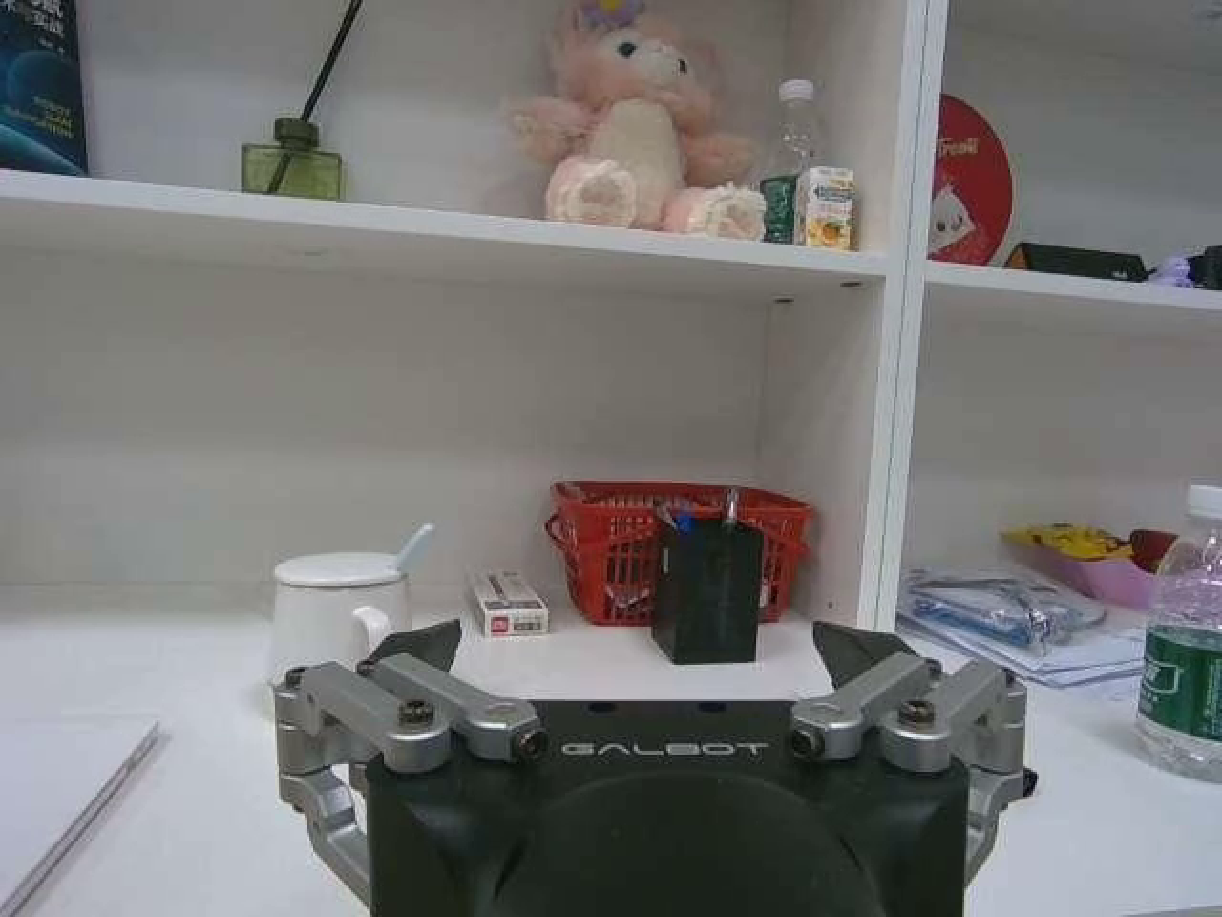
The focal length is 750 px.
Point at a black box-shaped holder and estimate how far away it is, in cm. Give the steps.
Pixel: (703, 591)
Endpoints: (657, 589), (758, 595)
Size in pixels = √((758 - 657)² + (595 - 589)²) = 101 px
True size ≈ 8.4 cm
Distance from the camera = focal length · true size / size in pixels = 750 · 8.4 / 101 = 62.4 cm
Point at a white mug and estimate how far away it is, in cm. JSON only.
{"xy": [337, 612], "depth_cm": 45.1}
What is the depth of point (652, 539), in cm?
67.8
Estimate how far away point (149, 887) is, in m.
0.31
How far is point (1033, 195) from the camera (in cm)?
92.5
